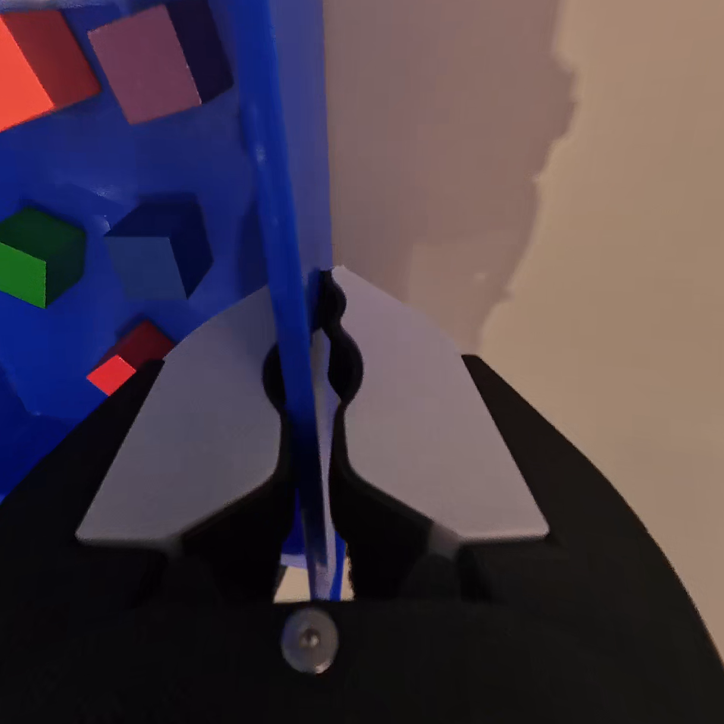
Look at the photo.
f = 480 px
Along the camera's viewing axis, the blue bin near (290, 168) is 6.8cm out.
In the real scene, pixel (223, 1) and the blue bin near (290, 168) are separated by 9.1cm, point to point.
Pixel (532, 31) sits 12.0cm from the camera.
The distance from the camera to pixel (526, 465) is 7.9cm.
